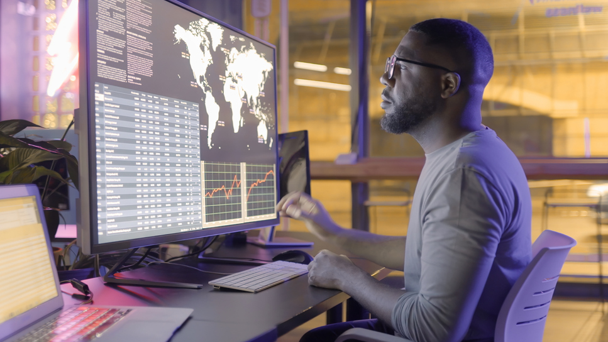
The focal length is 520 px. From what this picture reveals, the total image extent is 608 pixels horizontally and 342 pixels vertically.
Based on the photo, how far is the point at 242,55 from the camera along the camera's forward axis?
1.49m

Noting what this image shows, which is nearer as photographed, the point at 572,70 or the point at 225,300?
the point at 225,300

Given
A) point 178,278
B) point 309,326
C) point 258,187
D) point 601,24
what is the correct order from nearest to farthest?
point 178,278, point 258,187, point 309,326, point 601,24

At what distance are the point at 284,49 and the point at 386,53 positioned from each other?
44.0 inches

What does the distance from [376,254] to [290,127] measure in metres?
4.00

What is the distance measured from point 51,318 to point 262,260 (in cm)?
71

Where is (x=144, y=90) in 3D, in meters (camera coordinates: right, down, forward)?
(-0.33, -0.17, 1.12)

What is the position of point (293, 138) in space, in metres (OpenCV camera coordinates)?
(-0.03, -0.11, 1.84)

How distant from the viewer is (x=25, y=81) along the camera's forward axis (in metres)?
4.87

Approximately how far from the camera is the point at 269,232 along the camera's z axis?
1.97 metres

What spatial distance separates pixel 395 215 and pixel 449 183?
392 cm

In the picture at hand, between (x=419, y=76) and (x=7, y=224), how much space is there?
849 mm

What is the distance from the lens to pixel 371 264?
1.50 meters

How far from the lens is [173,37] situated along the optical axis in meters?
1.21

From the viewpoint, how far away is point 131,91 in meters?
1.08

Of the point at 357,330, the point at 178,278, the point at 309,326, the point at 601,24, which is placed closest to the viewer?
the point at 357,330

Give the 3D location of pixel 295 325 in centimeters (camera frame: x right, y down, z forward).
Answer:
(-1, 26, 88)

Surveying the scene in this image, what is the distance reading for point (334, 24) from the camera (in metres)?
5.14

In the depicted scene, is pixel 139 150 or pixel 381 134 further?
pixel 381 134

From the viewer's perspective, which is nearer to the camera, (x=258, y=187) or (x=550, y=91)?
(x=258, y=187)

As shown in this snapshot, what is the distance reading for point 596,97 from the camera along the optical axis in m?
4.47

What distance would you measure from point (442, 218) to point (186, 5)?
2.54ft

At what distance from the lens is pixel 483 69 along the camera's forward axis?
1180 mm
